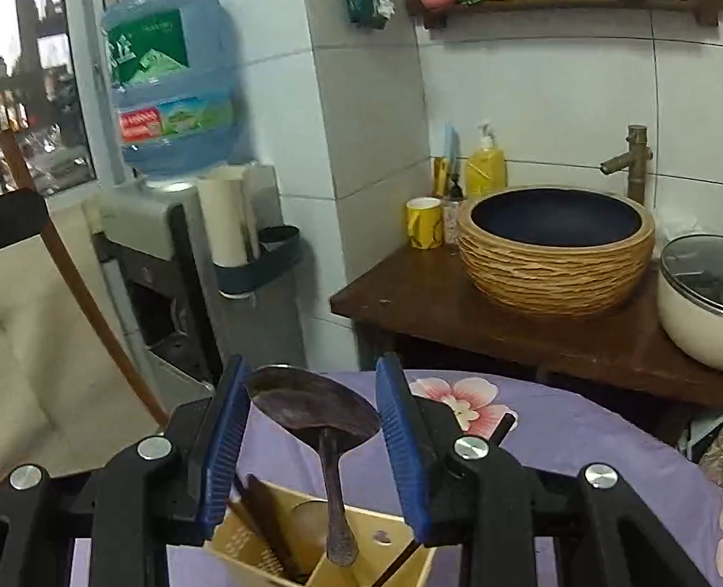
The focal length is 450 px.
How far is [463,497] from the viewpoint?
0.07m

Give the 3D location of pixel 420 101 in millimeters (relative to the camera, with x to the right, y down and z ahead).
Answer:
(158, -481, 1043)

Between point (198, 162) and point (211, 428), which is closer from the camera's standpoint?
point (211, 428)

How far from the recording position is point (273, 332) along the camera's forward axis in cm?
102.0

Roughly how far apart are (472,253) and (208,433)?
27.09 inches

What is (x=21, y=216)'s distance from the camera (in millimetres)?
118

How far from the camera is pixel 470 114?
101.0 cm

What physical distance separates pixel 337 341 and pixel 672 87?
964 mm

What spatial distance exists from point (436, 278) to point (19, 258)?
917 mm

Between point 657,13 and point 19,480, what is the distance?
1084 mm

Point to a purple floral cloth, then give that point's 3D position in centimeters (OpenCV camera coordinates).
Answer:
(591, 443), at (27.5, 18.1, 45.4)

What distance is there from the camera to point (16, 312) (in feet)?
2.56

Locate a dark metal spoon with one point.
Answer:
(313,403)

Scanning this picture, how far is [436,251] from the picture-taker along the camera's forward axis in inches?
40.28

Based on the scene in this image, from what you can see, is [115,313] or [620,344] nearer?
[620,344]

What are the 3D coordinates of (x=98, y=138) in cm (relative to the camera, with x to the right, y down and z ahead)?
(-63.3, -36.7, 88.9)

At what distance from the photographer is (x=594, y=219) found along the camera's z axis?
82.2 centimetres

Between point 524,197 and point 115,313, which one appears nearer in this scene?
point 524,197

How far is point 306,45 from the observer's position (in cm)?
72.3
